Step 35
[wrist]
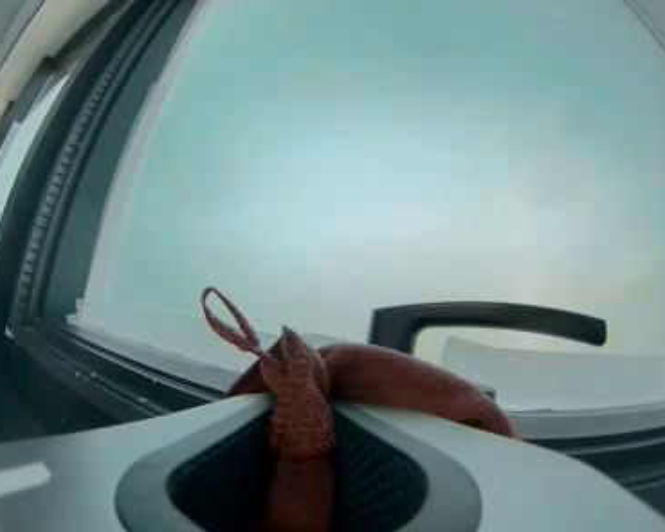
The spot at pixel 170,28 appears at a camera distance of 35 centimetres.
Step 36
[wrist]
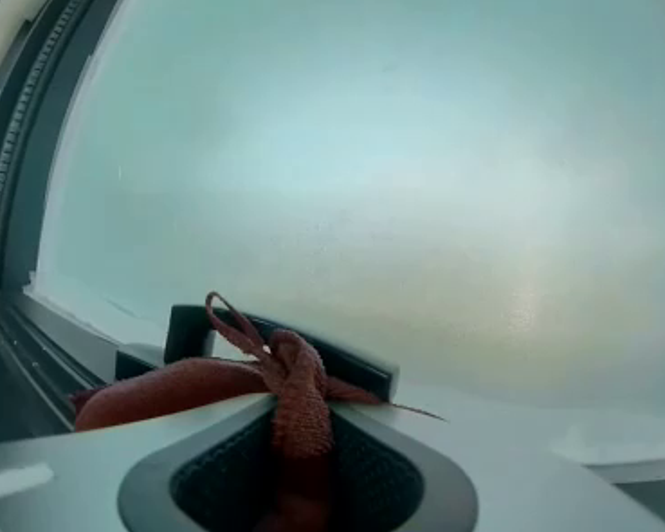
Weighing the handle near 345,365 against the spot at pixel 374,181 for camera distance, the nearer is the handle near 345,365.
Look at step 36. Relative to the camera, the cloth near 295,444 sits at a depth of 9 centimetres.
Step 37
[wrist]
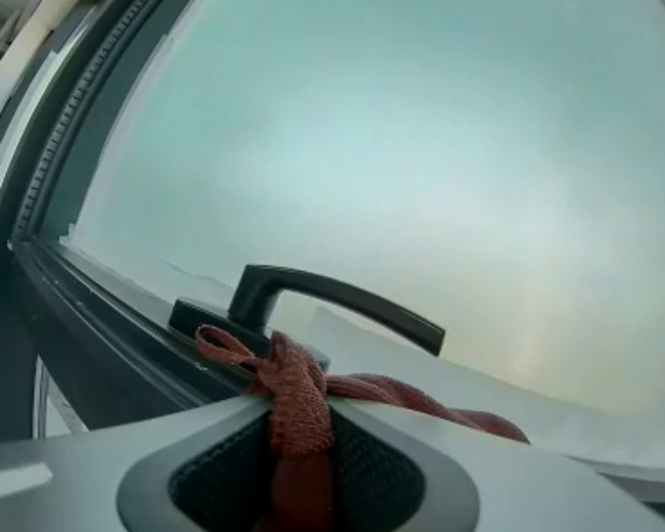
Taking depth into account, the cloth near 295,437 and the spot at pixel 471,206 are 17 centimetres apart.
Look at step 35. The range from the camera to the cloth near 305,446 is 8 centimetres.
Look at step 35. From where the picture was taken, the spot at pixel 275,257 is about 21 centimetres away.
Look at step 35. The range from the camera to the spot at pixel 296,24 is 29 centimetres.
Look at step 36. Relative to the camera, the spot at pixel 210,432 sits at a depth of 7 centimetres.
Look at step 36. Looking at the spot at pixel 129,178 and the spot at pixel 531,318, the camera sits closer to the spot at pixel 531,318.
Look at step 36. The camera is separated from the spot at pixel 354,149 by 15 centimetres.
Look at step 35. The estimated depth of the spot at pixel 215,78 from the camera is 31 centimetres.
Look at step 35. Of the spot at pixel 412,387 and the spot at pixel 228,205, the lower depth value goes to the spot at pixel 412,387.
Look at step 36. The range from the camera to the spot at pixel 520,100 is 13 centimetres.
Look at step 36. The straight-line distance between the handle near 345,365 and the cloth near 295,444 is 3 centimetres.
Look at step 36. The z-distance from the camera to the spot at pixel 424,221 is 14 centimetres.
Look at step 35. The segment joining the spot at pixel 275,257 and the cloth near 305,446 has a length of 15 centimetres.
